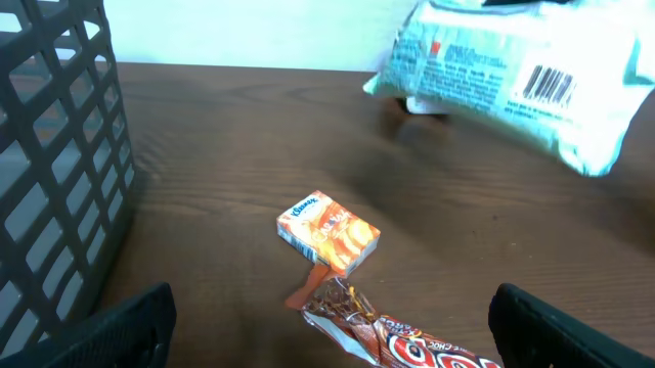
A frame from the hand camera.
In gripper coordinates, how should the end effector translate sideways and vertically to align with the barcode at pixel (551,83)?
Right 10.5 centimetres, up 4.7 centimetres
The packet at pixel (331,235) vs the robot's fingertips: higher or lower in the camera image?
Higher
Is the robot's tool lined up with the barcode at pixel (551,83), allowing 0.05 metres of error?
No
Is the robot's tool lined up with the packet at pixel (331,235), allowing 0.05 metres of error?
No
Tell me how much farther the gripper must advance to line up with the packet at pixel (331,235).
16.0 centimetres
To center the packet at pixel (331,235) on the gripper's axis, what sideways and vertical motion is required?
Right 0.1 centimetres, down 8.8 centimetres
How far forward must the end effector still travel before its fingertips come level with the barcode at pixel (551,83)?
9.0 centimetres
